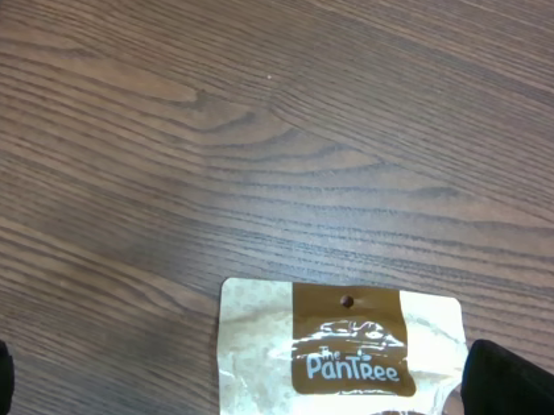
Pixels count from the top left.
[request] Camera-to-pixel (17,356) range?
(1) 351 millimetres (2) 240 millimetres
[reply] (2)
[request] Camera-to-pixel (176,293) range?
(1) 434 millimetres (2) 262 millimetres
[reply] (2)
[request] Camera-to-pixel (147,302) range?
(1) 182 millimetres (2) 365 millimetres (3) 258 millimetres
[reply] (3)
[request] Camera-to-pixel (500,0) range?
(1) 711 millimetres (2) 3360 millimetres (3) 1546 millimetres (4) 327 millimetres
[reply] (4)
